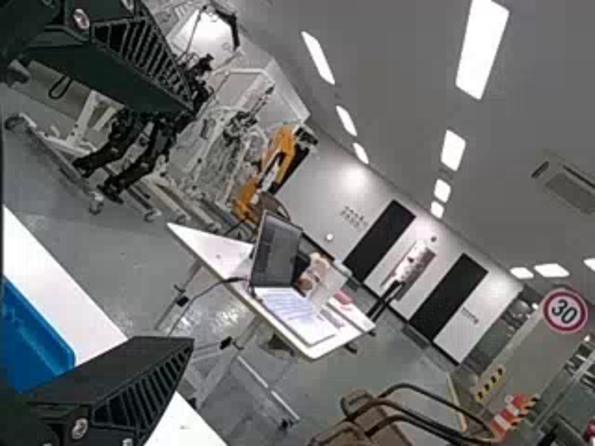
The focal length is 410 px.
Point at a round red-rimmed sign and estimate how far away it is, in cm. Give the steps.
Position in the image: (566, 311)
Opposite edges: (543, 311), (586, 311)
Span in the image = 586 − 543 = 43 px
Actual span ≈ 46.5 cm
Distance = focal length × actual span / span in the image = 410 × 46.5 / 43 = 443.4 cm
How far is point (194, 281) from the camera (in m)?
3.006
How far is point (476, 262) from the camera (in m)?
8.761
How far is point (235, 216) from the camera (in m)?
6.096
